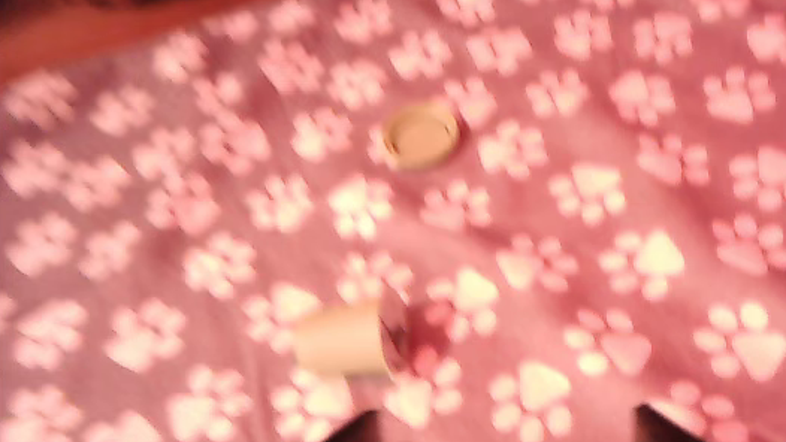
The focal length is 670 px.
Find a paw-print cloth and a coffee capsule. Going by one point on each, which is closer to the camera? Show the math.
Paw-print cloth: at (712, 214), depth ≈ 28.7 cm
Coffee capsule: at (345, 339), depth ≈ 25.1 cm
Depths: 25.1 < 28.7
Closer: coffee capsule
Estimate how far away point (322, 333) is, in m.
0.255
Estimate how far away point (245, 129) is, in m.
0.353
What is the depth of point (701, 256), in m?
0.277
